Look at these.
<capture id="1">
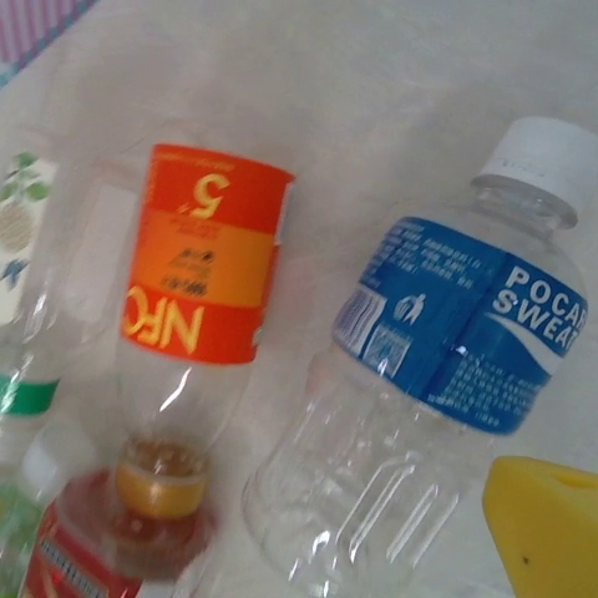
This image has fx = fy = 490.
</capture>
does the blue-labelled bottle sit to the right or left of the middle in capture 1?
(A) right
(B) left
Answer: (A)
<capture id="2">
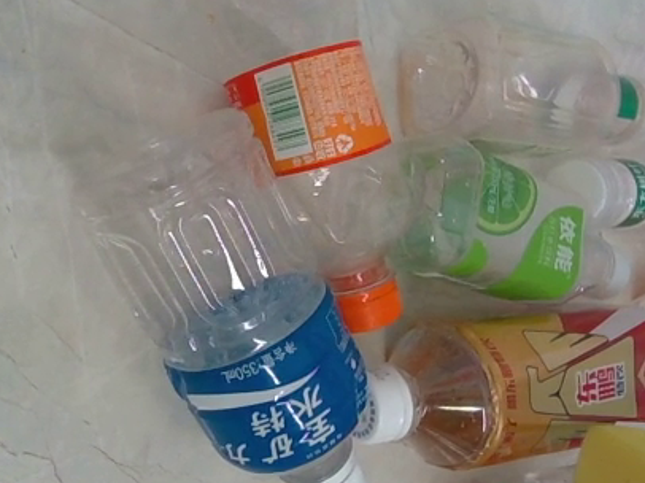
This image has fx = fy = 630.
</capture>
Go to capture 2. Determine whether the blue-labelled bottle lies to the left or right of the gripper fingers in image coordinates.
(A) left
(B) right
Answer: (A)
